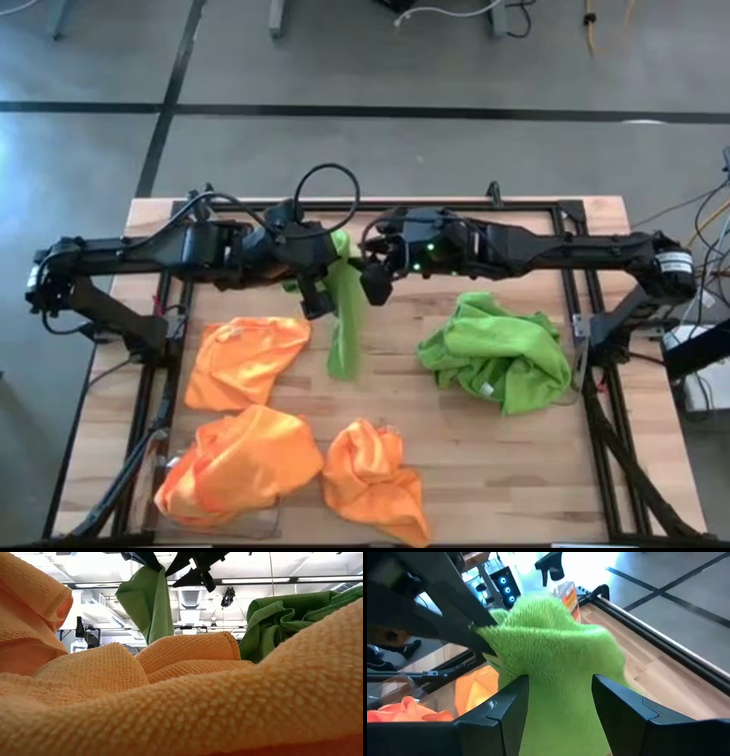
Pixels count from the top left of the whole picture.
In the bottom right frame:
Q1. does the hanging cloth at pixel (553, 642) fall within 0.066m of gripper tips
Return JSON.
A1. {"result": true}

